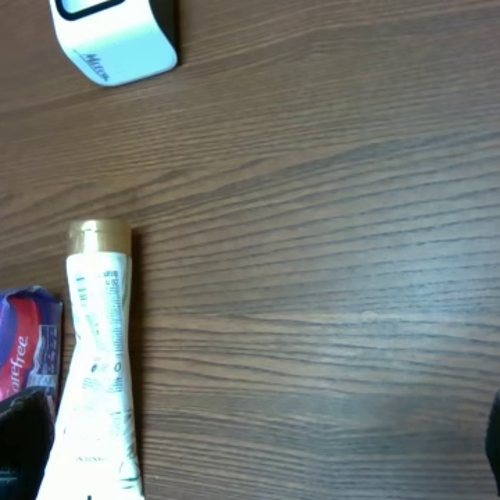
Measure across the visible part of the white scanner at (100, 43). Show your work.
True size ≈ 9.3 cm
Edge pixels: (60, 43), (174, 43)
Apparent size = 174 - 60 = 114 px
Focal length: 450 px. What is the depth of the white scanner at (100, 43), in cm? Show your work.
Distance = focal length × true size / apparent size = 450 × 9.3 / 114 = 36.7 cm
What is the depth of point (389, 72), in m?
0.328
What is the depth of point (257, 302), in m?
0.328
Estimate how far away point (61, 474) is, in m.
0.311
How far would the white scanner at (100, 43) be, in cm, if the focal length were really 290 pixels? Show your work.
Distance = focal length × true size / apparent size = 290 × 9.3 / 114 = 23.7 cm
